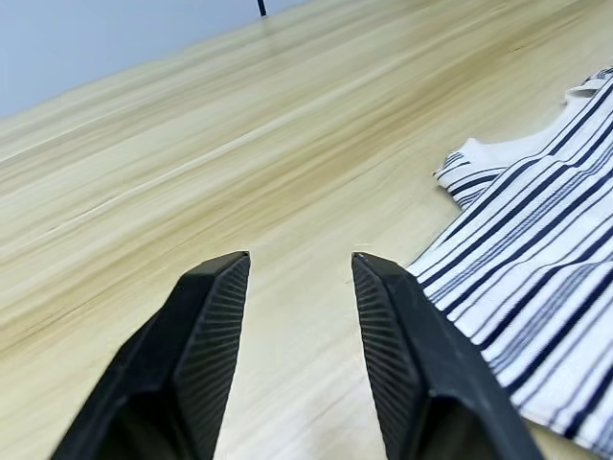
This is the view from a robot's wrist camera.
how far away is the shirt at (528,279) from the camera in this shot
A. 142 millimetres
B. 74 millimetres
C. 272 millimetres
A.
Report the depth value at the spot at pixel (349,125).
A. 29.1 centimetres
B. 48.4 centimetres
A.
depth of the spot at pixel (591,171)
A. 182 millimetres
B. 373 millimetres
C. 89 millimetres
A.
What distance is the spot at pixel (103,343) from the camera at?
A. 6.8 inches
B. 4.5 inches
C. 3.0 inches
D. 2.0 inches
A.
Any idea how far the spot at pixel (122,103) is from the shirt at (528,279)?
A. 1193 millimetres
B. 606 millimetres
B.
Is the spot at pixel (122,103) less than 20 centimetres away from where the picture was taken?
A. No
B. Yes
A.
